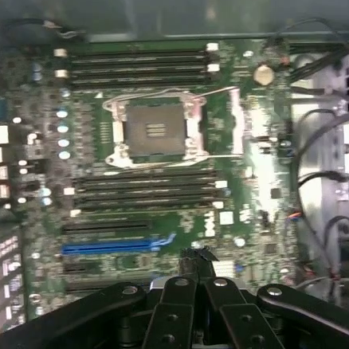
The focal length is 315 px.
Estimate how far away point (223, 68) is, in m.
0.323
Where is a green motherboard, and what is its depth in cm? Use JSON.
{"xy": [245, 175], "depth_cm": 32.6}
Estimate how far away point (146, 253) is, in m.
0.324
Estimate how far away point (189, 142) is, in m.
0.320
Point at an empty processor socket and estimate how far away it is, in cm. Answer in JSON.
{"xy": [155, 127], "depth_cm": 31.9}
